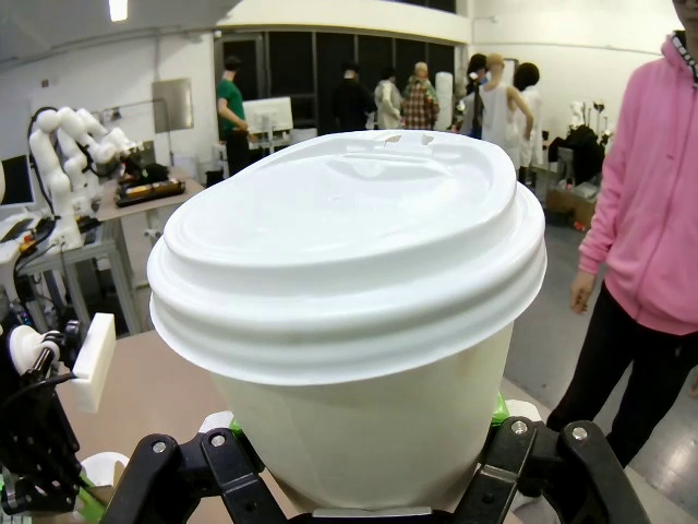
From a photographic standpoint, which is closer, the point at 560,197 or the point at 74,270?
the point at 74,270

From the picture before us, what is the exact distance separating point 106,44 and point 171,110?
5.037 ft

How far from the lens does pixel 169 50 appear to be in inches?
190.37

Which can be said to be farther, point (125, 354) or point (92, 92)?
point (92, 92)

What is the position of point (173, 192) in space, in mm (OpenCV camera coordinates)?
(-926, -414, 1928)

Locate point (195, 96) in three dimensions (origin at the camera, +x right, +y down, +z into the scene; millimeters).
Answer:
(-2331, -2644, 5309)

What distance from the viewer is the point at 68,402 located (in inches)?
23.75

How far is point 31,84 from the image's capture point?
3.911 metres

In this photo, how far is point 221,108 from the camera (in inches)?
148.47

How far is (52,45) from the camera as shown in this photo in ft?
12.183

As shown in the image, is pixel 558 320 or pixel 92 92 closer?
pixel 558 320

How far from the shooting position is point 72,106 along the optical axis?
440.4 cm

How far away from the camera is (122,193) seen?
1884mm

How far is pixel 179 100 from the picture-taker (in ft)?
17.100

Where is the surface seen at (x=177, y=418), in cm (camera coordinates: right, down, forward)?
(-29.3, 25.0, 59.9)

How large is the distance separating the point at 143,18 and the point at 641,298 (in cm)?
565.2

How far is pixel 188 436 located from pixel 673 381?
3.721ft

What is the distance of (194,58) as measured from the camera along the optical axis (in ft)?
16.637

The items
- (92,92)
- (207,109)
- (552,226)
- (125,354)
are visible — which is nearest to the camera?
(125,354)

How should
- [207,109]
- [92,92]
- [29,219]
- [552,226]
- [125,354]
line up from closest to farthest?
[125,354] < [29,219] < [552,226] < [92,92] < [207,109]

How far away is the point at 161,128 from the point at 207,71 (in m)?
1.112

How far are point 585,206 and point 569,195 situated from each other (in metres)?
0.232

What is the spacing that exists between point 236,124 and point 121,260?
2.436 metres
